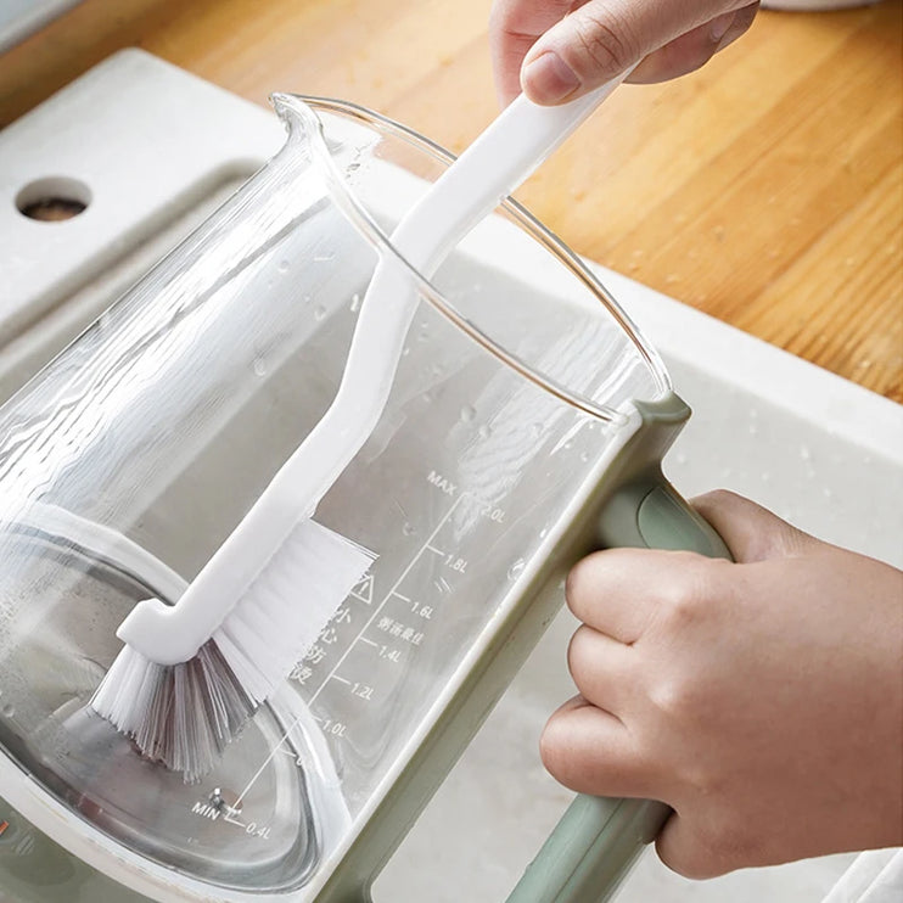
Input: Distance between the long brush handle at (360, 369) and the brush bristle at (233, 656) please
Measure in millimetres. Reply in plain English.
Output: Best guess: 81 mm.
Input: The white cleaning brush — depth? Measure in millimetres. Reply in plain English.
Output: It's about 555 mm away.
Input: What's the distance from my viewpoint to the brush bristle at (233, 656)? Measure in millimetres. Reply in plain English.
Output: Around 558 mm.
